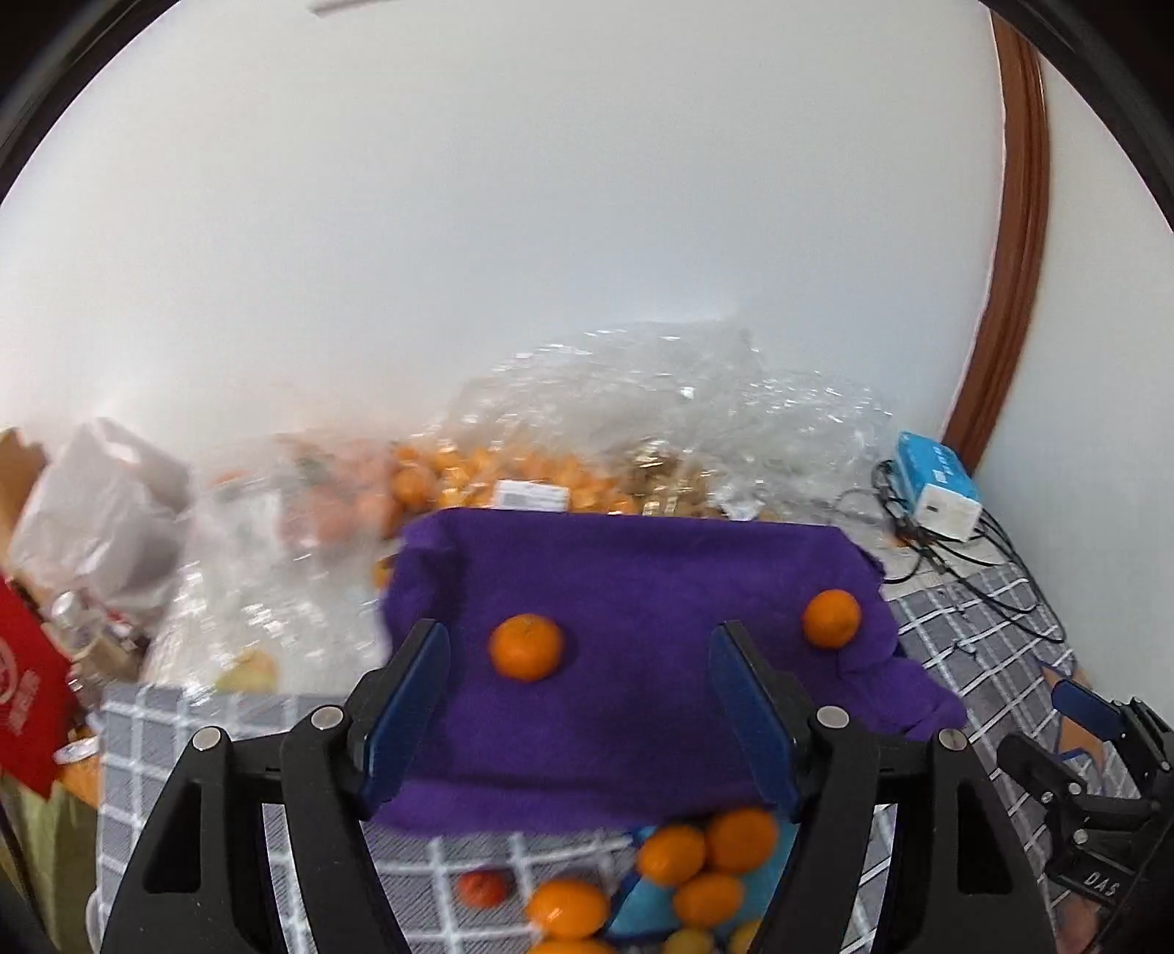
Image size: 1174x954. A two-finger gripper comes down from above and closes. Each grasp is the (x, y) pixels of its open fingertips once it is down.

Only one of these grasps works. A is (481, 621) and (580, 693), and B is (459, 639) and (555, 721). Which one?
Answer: A

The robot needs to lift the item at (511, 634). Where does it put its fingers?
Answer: [[476, 656], [577, 655]]

